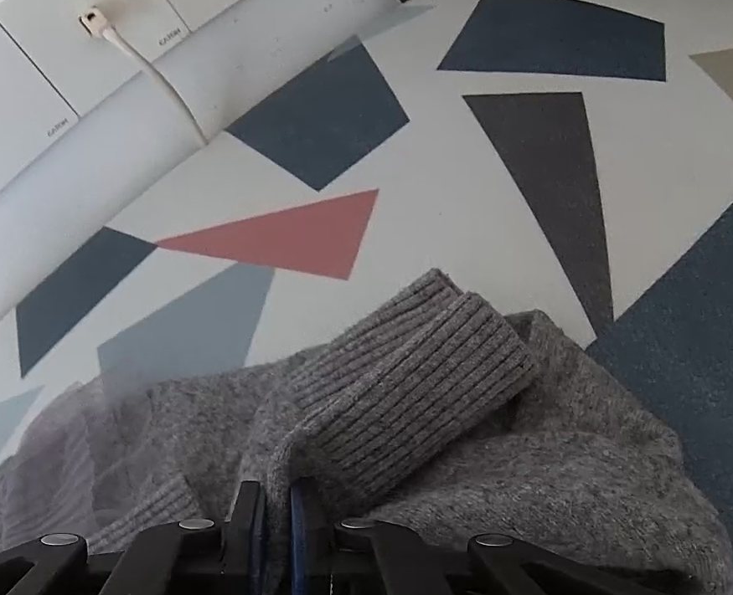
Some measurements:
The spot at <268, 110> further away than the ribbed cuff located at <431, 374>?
yep
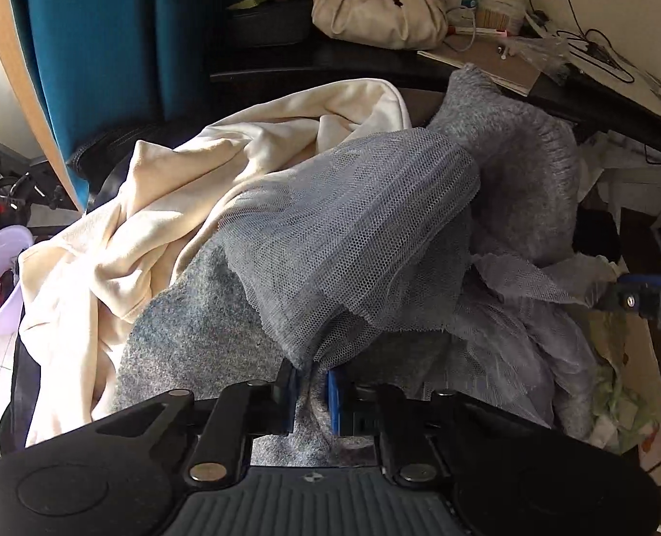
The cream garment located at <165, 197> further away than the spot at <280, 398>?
yep
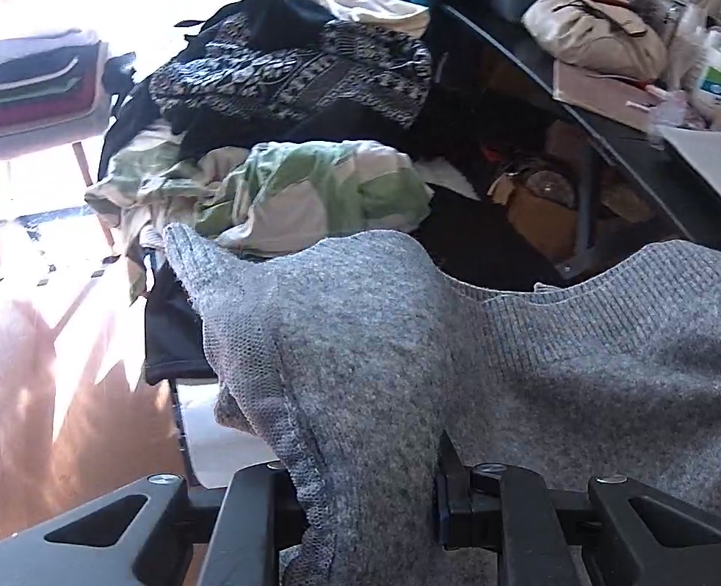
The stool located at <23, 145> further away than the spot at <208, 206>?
yep
